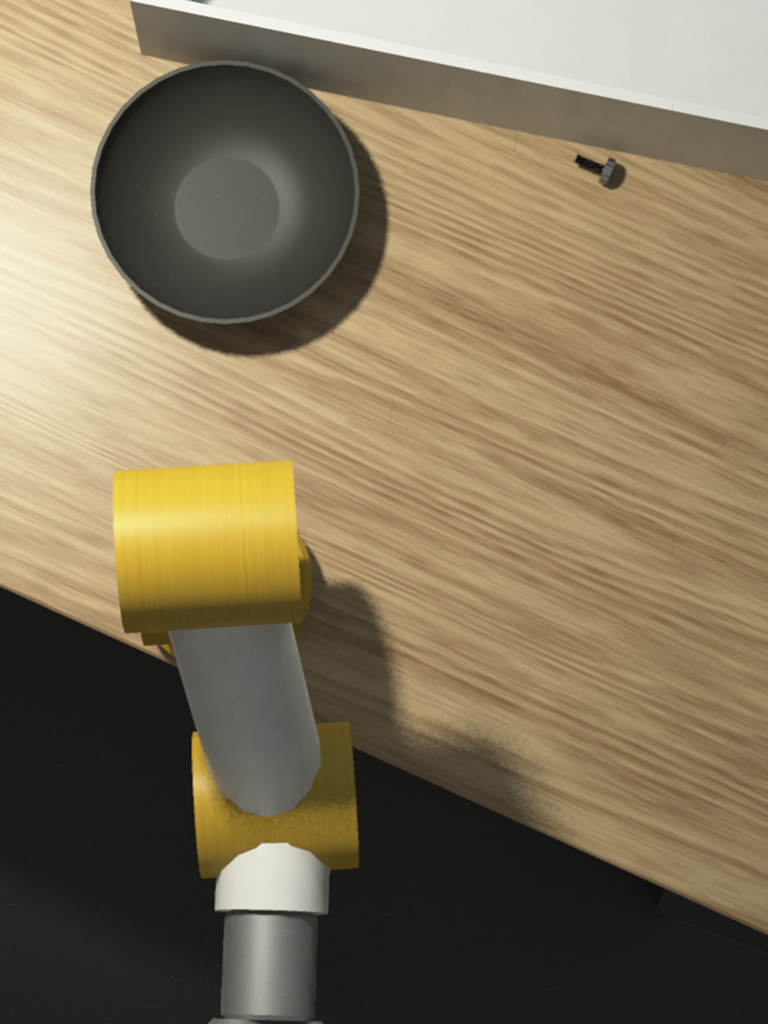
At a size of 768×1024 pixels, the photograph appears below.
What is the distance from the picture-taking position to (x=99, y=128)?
1675 millimetres

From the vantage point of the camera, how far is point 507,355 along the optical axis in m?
1.669

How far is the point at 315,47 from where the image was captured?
5.199 feet

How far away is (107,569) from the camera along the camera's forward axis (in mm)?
1643

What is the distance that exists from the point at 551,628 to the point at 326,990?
0.827m

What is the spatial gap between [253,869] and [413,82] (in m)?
0.536

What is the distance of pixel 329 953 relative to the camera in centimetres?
236.3

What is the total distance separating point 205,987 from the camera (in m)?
2.355

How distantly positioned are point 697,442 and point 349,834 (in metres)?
0.389

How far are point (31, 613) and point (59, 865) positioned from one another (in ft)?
0.817

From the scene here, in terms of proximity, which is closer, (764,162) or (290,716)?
(290,716)

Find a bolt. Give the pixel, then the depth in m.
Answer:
(597,167), 1.672 m

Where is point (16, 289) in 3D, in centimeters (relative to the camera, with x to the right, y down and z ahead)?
(-25.3, -15.3, 166.1)

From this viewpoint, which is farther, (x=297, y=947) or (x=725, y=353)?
(x=725, y=353)

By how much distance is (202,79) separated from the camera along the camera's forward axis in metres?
1.643

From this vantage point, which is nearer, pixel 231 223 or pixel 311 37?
pixel 311 37

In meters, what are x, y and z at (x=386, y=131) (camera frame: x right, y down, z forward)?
(0.002, -0.265, 1.682)

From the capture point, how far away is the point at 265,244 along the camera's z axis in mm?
1667
